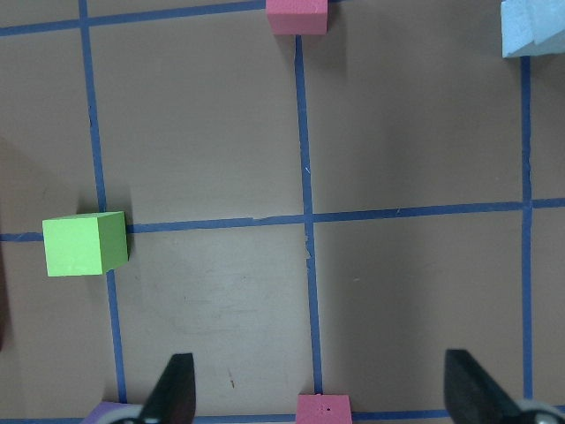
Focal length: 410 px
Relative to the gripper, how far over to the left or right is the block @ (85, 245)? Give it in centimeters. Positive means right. -22.2
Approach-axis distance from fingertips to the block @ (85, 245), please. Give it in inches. 10.4
